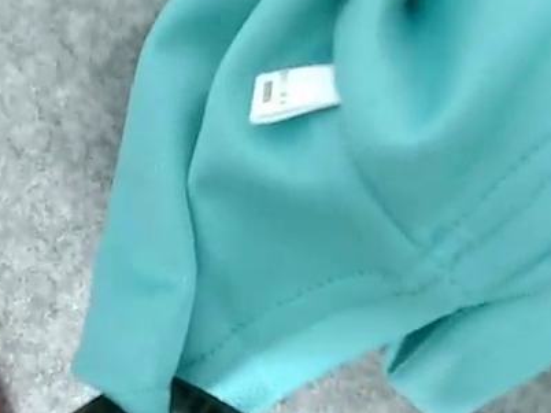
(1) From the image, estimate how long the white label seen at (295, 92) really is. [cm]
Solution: I'd say 1.7 cm.
